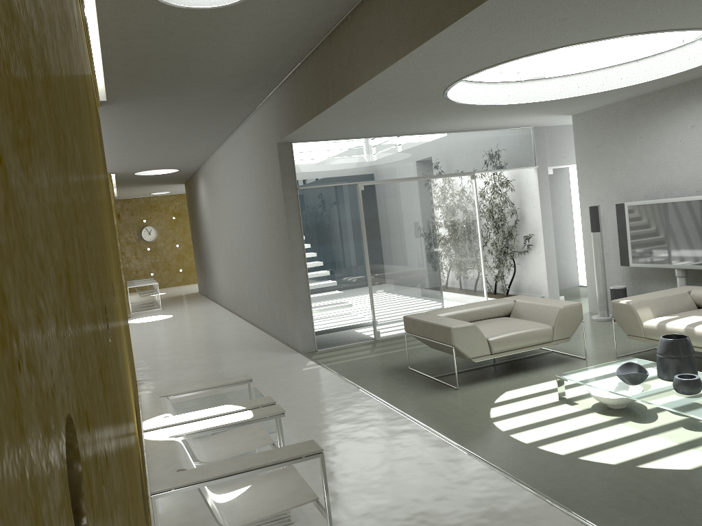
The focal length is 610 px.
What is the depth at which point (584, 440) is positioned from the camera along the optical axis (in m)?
4.03

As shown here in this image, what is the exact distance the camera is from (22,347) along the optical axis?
318 millimetres

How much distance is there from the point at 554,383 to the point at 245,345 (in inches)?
190

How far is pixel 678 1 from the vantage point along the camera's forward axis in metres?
3.64

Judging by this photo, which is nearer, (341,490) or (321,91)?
(341,490)

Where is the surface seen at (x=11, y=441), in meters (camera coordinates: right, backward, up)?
(-0.15, -0.26, -0.08)

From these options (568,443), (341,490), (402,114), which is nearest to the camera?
(341,490)

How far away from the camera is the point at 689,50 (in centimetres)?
577

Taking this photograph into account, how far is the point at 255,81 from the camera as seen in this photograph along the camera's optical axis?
6.82m

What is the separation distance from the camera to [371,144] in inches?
319

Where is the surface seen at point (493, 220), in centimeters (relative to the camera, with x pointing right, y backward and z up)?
(235, -1005, 70)

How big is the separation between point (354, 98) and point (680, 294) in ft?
12.0

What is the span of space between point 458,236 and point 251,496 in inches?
243

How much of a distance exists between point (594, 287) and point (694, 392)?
4.35 m

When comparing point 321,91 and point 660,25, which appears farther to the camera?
point 321,91

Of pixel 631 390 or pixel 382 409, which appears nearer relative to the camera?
pixel 631 390

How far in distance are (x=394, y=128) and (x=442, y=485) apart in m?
4.94

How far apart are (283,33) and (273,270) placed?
13.5 ft

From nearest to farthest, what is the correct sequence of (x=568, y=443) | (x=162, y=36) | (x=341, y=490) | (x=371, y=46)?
(x=341, y=490), (x=568, y=443), (x=371, y=46), (x=162, y=36)

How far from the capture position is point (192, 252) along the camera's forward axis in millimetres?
21994

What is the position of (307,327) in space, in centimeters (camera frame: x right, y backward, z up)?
(-56, -785, -83)

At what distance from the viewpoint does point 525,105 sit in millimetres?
6938

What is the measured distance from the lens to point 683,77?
20.6 ft
